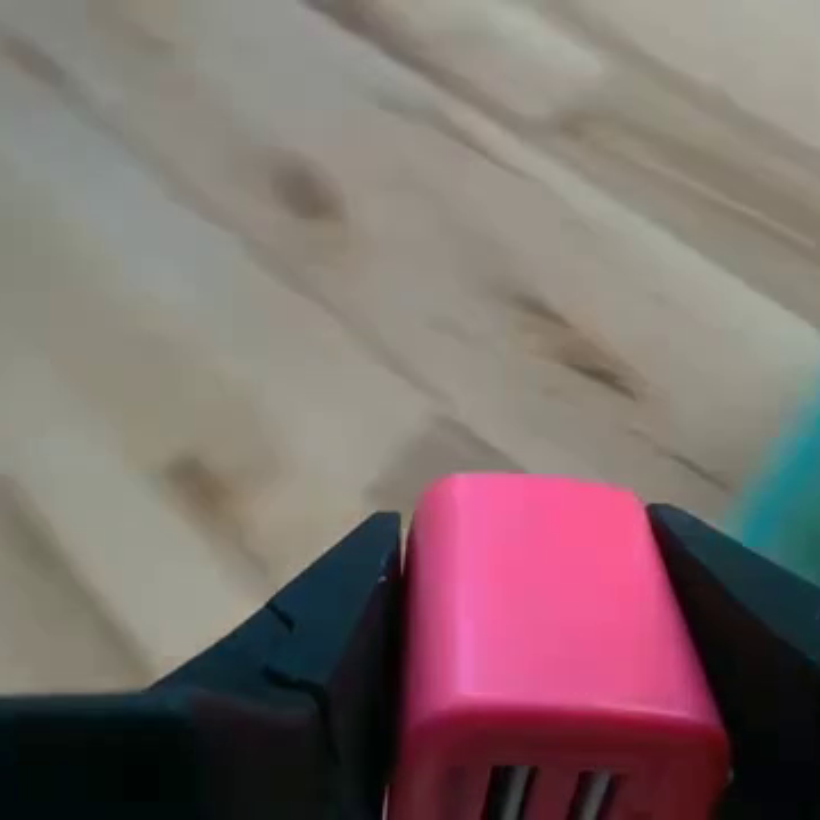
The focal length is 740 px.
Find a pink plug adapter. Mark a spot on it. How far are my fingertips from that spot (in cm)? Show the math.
Where the fingertips would meet: at (538, 534), depth ≈ 10.9 cm
Pink plug adapter: at (559, 718), depth ≈ 6.7 cm
Forward = object depth − fingertip depth = 6.7 − 10.9 = -4.2 cm
Right of the fingertips ≈ -0.2 cm
Down from the fingertips ≈ 1.0 cm
Total distance = √(forward² + right² + down²) = √((-4.2)² + (-0.2)² + 1.0²) = 4.3 cm
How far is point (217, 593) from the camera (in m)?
0.250
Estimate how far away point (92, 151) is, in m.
0.327
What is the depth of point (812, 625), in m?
0.070
